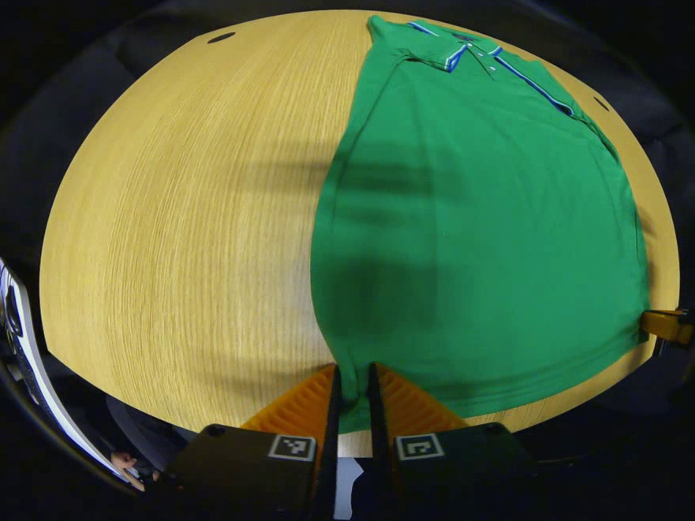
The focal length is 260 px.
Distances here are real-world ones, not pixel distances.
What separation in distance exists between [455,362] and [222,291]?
0.160 meters

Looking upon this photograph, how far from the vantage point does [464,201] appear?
0.506 feet

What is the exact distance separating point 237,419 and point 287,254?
0.475 ft

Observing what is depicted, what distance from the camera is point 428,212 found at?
0.153 meters

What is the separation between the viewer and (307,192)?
156 millimetres

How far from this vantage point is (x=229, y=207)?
15.5 cm

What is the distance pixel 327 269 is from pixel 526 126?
0.239 meters

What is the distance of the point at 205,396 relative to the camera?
14.1 cm

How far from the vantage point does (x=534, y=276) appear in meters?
0.146

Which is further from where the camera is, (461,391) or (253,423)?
(461,391)

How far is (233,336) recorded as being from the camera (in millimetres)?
145

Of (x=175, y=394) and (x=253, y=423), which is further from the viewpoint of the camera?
(x=175, y=394)

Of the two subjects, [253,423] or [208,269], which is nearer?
[253,423]

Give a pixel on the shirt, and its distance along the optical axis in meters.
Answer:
(480, 240), 0.150 meters

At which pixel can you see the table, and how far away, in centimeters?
(186, 240), 15.4 centimeters

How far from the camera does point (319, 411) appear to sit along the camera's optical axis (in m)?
0.093

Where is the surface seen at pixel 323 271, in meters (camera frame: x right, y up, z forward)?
(-0.015, -0.008, 0.154)

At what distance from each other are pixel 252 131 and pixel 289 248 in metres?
0.113

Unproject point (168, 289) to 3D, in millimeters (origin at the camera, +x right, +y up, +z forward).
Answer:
(-131, -22, 150)
